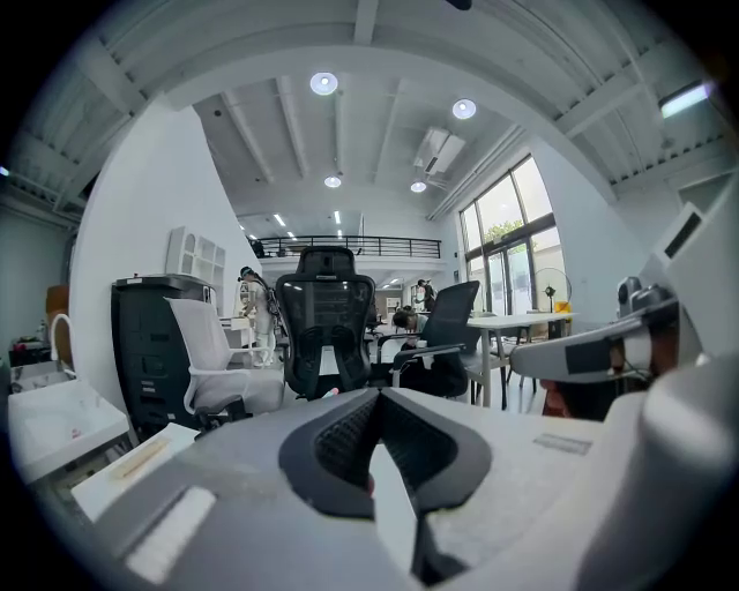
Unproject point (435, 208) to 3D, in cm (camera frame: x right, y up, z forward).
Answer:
(203.8, 294.9, 512.0)

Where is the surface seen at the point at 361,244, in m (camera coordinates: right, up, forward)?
(-0.358, 1.761, 5.446)

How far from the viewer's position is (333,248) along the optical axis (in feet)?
2.700

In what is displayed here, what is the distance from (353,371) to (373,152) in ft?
17.771

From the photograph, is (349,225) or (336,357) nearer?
(336,357)

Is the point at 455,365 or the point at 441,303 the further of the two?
the point at 441,303

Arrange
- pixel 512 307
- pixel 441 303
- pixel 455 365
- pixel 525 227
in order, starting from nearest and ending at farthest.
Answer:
pixel 455 365, pixel 441 303, pixel 525 227, pixel 512 307

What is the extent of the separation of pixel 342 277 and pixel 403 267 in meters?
4.834

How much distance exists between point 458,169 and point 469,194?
0.837m

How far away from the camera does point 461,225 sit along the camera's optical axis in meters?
4.994

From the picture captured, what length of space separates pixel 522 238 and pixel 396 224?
12.124ft

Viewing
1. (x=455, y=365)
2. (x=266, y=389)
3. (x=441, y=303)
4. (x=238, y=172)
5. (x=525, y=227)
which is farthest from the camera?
(x=238, y=172)

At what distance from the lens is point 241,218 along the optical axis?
5.086 meters

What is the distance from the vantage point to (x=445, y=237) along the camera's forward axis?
5481 mm

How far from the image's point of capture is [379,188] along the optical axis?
17.301ft

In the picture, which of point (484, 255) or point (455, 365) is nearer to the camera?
point (455, 365)

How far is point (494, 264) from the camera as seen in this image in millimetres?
4037

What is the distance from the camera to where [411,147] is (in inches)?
145.83

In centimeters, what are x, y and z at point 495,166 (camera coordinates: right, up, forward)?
(290.9, 313.9, 303.0)

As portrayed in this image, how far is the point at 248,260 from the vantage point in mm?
3447

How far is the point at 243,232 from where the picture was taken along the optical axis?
3.110 metres

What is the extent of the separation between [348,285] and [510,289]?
435.2 centimetres

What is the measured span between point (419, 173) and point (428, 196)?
103.5 centimetres
